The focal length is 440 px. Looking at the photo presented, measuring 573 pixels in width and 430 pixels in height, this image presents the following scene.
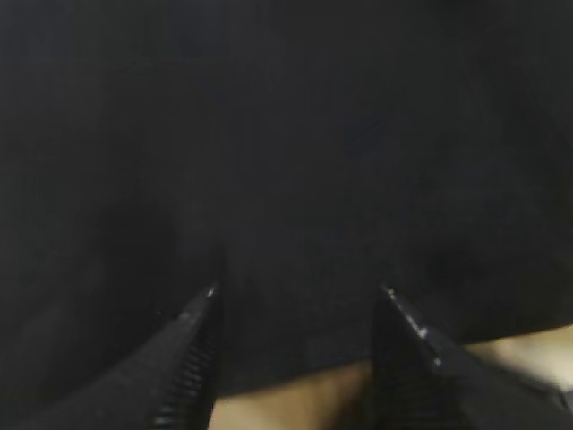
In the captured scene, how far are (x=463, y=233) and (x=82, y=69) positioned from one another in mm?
392

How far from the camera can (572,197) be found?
38.8 cm

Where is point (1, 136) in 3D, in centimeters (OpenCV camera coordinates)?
(-26.9, -6.0, 41.9)

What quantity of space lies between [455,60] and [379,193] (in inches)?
6.29

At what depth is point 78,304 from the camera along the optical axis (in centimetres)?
36.8

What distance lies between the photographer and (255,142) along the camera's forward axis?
0.412m

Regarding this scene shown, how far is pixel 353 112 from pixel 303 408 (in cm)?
26.1

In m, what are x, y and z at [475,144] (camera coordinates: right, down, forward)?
(0.173, -0.051, 0.407)

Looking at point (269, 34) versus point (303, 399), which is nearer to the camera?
point (303, 399)

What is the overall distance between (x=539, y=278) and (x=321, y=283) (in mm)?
179

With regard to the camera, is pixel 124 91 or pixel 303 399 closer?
pixel 303 399

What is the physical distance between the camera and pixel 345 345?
0.354 meters

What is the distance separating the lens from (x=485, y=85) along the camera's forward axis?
426 mm

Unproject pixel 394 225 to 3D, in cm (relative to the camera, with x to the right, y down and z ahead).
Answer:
(9.4, 2.2, 38.4)

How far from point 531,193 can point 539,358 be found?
138 millimetres

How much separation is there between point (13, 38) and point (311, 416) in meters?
0.458

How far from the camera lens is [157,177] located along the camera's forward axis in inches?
15.85

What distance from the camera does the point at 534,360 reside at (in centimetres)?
34.8

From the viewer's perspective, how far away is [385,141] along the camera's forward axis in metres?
0.410

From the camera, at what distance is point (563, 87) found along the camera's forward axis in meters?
0.422
